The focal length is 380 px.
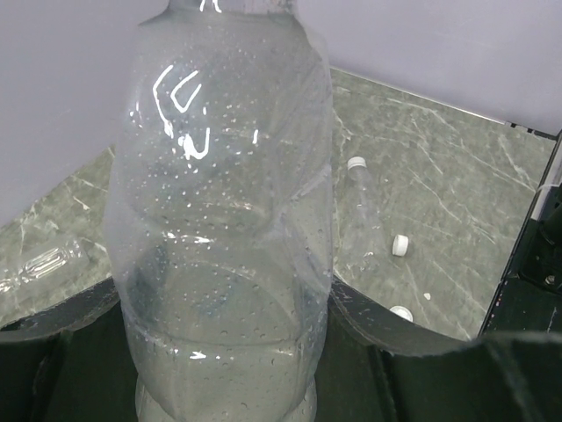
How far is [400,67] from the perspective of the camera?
865 mm

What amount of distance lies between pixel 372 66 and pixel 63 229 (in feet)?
2.443

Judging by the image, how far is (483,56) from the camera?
760 mm

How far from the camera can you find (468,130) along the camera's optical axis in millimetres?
755

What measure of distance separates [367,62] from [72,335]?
3.094ft

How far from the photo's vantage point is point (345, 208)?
0.635 meters

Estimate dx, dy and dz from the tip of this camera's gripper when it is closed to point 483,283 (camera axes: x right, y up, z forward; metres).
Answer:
(0.301, -0.083, 0.404)

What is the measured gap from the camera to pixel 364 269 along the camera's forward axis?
0.565 metres

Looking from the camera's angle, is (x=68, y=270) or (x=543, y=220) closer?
(x=68, y=270)

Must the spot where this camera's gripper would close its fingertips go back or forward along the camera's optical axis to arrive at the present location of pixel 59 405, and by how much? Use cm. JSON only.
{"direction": "back", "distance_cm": 8.6}

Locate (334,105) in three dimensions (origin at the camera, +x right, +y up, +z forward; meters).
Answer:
(0.109, 0.220, 0.807)

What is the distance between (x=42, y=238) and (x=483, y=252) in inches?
27.40

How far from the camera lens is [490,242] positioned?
23.47 inches

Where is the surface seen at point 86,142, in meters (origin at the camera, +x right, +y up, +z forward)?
(-0.371, 0.130, 0.692)

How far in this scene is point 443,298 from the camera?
1.764 feet

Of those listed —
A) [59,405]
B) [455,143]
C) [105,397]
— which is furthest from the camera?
[455,143]

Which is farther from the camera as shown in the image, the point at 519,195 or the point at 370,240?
the point at 519,195

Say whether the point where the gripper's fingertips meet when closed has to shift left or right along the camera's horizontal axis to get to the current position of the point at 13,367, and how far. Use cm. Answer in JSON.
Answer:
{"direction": "left", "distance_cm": 1.8}

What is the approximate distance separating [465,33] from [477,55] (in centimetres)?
4.9

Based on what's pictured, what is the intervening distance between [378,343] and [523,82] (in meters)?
0.857

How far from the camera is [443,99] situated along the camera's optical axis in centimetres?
86.3

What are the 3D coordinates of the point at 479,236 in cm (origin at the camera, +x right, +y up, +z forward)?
(30.2, -3.8, 60.4)

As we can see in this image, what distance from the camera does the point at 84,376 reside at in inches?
2.79

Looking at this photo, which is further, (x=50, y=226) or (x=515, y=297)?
(x=50, y=226)

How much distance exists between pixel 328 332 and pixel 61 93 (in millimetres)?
682

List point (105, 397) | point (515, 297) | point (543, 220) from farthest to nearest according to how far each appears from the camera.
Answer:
point (543, 220) > point (515, 297) > point (105, 397)

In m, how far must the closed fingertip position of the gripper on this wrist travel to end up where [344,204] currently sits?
0.508
